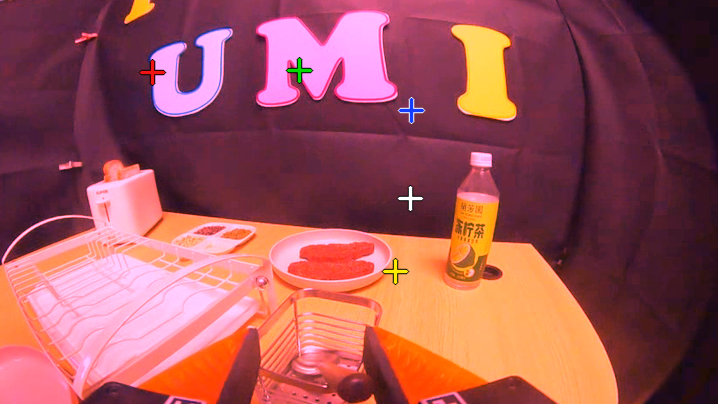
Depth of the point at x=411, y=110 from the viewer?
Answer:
63.0 cm
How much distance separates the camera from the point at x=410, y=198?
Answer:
67.9 cm
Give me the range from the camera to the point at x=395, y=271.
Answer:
44.1 cm
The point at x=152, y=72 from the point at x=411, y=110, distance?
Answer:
81.6 cm
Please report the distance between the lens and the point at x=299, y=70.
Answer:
62.4 cm
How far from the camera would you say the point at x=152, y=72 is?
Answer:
64.6 cm
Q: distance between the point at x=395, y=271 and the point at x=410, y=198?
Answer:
28.1 cm
